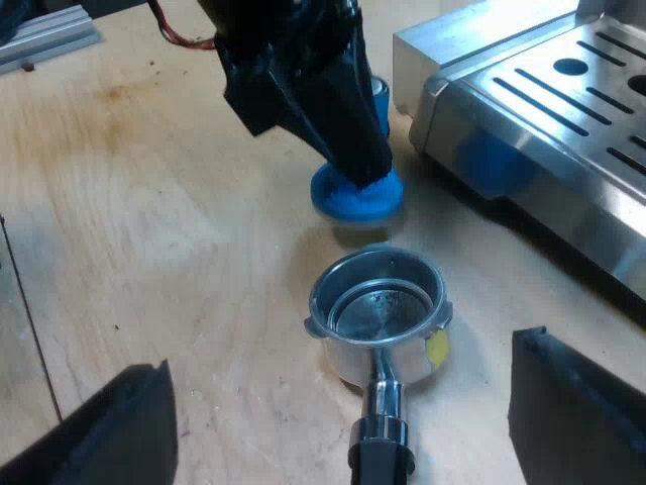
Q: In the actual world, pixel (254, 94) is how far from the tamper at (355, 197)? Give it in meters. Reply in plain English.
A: Measured point to point, pixel (254, 94) and the tamper at (355, 197) are 0.107 m apart.
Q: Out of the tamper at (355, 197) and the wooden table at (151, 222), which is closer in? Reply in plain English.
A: Between the tamper at (355, 197) and the wooden table at (151, 222), the lens is nearest to the tamper.
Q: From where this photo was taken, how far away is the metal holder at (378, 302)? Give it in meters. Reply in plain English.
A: The distance between the lens and the metal holder at (378, 302) is 0.286 m.
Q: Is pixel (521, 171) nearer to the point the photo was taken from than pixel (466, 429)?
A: No
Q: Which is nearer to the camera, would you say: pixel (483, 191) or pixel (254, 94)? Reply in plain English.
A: Between pixel (483, 191) and pixel (254, 94), the one closer to the camera is pixel (254, 94).
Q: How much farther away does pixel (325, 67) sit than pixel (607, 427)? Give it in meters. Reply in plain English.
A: Subtracting the depth of pixel (607, 427) from that of pixel (325, 67) gives 0.174 m.
